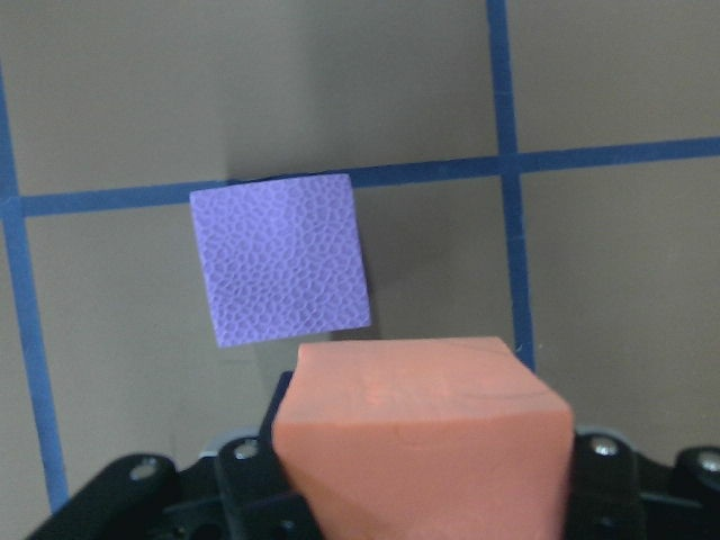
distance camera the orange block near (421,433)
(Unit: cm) 11.0 cm.
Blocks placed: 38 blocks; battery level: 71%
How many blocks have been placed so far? 38 blocks have been placed so far.
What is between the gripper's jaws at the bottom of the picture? A salmon-coloured block
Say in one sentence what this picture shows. A gripper holds a salmon-coloured block above a greyish surface marked with blue lines, where a purple textured square block sits.
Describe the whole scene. The camera looks down on a dull grey-beige surface divided by blue lines that cross to form a grid. A purple square block with a pebbled texture rests beside one of the lines. In the foreground, black gripper parts with metal screws are on either side of a salmon-pink block.
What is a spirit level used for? A spirit level is used to check whether a surface is perfectly horizontal or vertical.
